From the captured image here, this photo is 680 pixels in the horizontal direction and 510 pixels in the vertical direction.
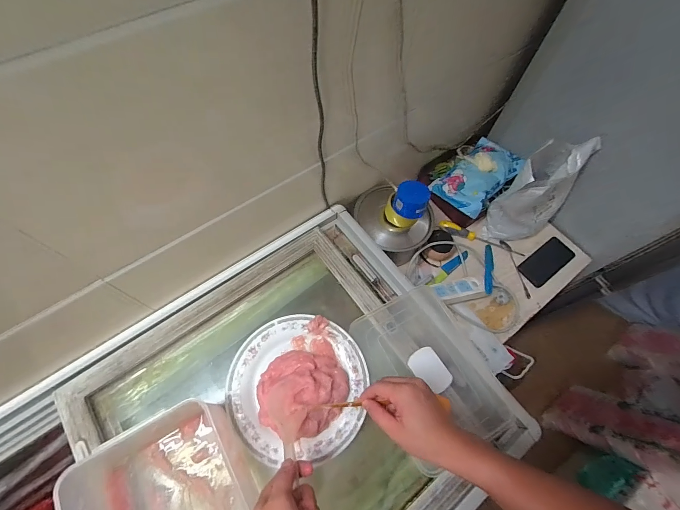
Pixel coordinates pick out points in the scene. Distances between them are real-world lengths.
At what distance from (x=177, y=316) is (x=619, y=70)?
39.40 inches

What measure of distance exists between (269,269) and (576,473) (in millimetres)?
1209

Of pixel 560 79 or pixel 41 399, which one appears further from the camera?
pixel 560 79

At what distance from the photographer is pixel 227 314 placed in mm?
664

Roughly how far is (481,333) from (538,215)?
352 millimetres

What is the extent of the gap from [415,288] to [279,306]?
0.29 metres

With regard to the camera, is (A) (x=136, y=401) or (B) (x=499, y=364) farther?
(B) (x=499, y=364)

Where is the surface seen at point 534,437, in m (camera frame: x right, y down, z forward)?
(0.342, 0.320, 0.559)

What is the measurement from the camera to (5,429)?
58.4cm

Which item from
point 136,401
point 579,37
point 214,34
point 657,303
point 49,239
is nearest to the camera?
point 214,34

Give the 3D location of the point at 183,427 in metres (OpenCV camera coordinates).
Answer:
(-0.266, 0.294, 0.543)

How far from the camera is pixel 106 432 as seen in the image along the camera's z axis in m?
0.56

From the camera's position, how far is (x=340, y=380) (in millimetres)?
566

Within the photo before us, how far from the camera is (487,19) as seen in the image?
814mm

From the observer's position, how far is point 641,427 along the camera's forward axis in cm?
106.3

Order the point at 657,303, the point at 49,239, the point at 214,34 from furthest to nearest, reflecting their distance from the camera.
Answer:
the point at 657,303 > the point at 49,239 > the point at 214,34

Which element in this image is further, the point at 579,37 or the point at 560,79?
the point at 560,79

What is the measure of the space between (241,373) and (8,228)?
0.38m

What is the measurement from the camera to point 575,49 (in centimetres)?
70.9

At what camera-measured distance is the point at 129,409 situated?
1.894ft

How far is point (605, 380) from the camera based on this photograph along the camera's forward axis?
1.35 metres

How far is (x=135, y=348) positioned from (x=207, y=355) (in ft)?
0.43

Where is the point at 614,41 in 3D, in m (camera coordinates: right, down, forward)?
(0.543, -0.422, 0.630)
